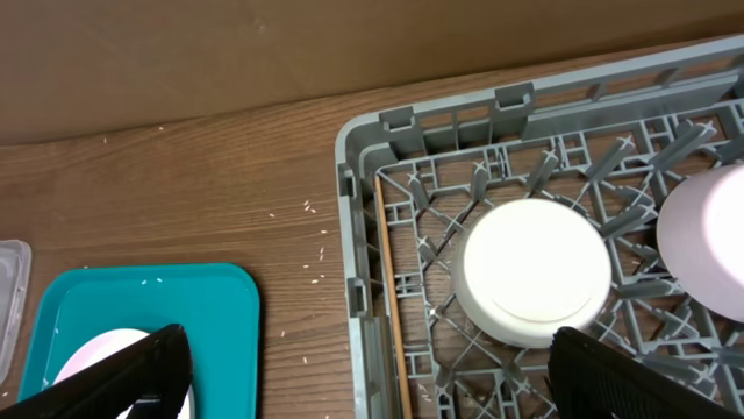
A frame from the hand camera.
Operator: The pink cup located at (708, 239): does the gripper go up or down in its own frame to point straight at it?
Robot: Down.
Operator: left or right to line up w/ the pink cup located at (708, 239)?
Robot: Right.
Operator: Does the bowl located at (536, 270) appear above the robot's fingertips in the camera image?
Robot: Yes.
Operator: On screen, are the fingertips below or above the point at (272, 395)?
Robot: Above.
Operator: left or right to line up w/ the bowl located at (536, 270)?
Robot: Right.
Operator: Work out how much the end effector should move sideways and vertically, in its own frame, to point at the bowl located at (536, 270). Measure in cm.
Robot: Right: 11.6 cm / down: 7.8 cm.
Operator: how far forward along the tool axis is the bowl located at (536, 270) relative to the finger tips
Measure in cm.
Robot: 15.0 cm.
